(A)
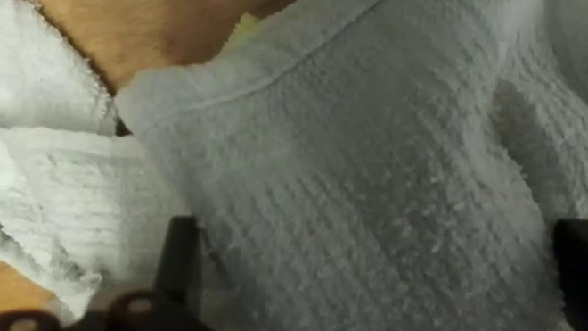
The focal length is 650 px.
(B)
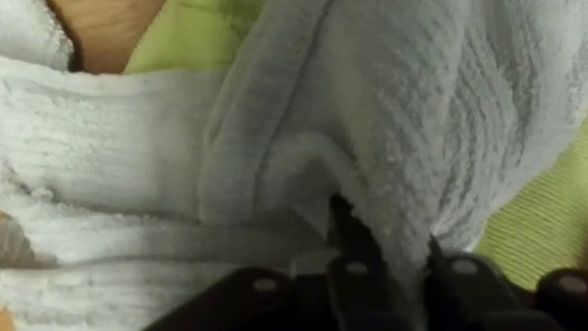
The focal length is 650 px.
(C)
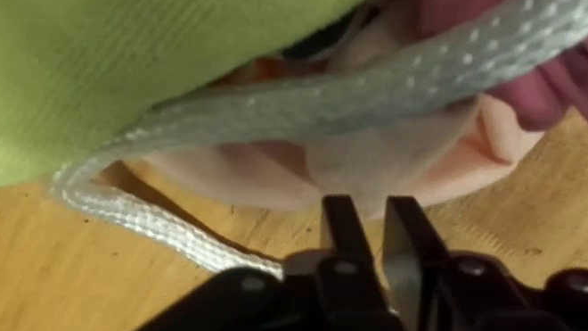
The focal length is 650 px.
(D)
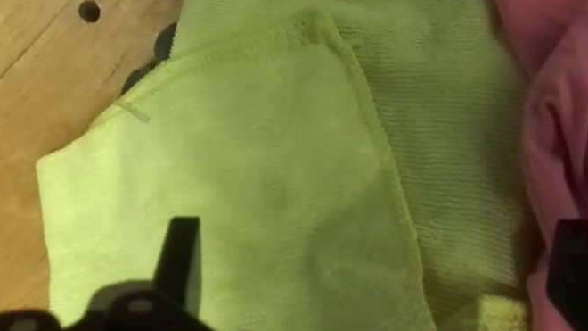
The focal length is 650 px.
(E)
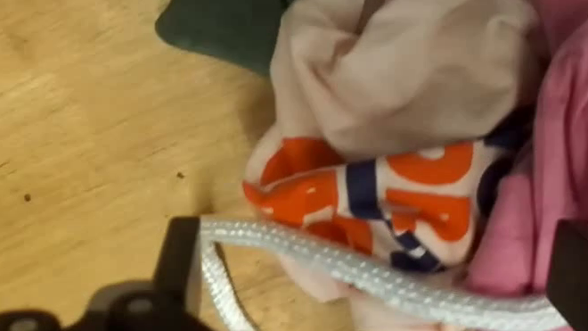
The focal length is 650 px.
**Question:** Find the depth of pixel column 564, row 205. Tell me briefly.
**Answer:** 25.7 centimeters from the camera.

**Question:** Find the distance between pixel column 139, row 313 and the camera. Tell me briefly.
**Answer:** Depth: 11.1 centimeters.

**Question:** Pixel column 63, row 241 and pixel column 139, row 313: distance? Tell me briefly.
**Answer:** 30.8 centimeters

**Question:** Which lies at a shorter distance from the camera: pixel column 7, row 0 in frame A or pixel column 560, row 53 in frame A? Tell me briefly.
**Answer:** Pixel column 560, row 53 in frame A, it seems.

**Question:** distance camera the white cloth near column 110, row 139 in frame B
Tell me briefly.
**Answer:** I'd say 21.4 centimeters.

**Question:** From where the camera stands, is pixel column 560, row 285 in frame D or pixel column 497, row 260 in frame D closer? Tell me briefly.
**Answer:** pixel column 560, row 285 in frame D

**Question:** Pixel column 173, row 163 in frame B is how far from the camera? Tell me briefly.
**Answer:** Estimated at 21.4 centimeters.

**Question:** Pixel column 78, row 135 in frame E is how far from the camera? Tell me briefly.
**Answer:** Somewhere near 36.9 centimeters.

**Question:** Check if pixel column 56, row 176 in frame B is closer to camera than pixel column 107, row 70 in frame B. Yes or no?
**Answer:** yes

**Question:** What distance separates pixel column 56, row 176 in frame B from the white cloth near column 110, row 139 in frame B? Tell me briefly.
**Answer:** The distance is about 2.2 centimeters.

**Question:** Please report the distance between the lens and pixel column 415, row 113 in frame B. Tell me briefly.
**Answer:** It's 15.1 centimeters away.

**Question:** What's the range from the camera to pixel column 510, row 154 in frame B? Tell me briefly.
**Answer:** Close to 17.6 centimeters.

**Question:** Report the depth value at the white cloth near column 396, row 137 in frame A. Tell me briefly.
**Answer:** That's 15.3 centimeters.

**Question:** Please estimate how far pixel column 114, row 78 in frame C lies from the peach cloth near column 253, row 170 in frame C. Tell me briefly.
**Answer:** Somewhere around 6.2 centimeters.

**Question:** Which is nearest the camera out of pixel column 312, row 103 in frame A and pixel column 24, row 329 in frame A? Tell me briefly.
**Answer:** Pixel column 24, row 329 in frame A is closer.

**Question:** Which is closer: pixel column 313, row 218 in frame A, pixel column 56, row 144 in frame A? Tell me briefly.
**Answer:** Pixel column 313, row 218 in frame A, it seems.

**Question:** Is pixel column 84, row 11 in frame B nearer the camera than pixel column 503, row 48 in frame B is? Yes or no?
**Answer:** no

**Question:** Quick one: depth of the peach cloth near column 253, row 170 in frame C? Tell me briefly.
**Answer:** The depth is 19.2 centimeters.

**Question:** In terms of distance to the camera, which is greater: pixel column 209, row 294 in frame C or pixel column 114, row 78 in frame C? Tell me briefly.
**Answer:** Pixel column 114, row 78 in frame C, it's more distant.

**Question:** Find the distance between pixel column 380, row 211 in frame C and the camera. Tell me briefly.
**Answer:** That's 19.9 centimeters.

